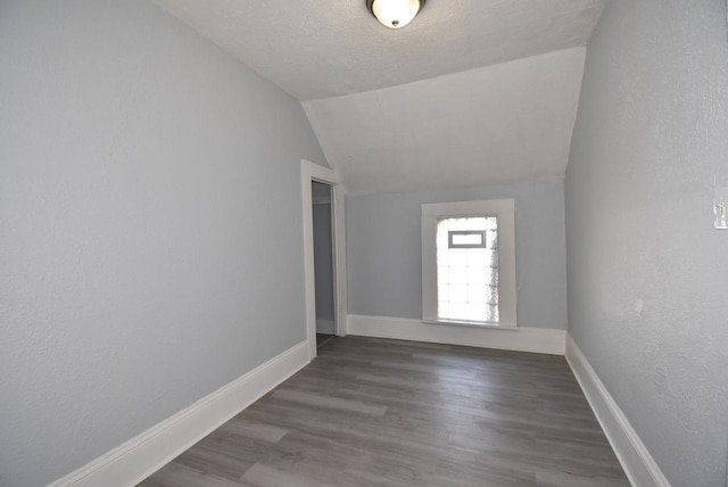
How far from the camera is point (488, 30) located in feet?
6.32

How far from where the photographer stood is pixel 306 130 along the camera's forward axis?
3.01m

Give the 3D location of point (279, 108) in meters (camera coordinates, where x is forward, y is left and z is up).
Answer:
(2.64, 0.76, 1.21)

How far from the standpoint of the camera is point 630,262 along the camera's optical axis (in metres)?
1.46

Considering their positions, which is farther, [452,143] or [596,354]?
[452,143]

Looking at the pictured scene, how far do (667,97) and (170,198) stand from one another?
240cm

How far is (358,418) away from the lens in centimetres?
204

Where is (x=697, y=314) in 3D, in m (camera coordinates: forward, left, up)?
(0.99, -1.12, -0.24)

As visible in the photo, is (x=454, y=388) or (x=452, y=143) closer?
(x=454, y=388)

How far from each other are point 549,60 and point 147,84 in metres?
2.71

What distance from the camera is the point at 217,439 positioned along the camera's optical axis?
6.07ft

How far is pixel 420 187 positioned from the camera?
11.4ft

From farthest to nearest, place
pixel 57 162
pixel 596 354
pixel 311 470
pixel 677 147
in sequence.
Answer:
1. pixel 596 354
2. pixel 311 470
3. pixel 57 162
4. pixel 677 147

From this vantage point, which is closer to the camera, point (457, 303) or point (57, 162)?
point (57, 162)

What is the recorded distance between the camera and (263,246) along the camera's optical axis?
8.02 feet

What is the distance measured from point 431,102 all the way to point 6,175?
269 cm

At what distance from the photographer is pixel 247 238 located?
2289 millimetres

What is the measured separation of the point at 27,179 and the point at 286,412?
192 centimetres

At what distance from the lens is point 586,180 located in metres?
2.17

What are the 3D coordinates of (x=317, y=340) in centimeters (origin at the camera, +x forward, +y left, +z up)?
(364, 57, -120)

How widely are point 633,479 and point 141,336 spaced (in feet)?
8.49

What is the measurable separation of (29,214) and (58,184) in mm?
165

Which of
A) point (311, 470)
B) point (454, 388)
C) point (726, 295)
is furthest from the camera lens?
point (454, 388)
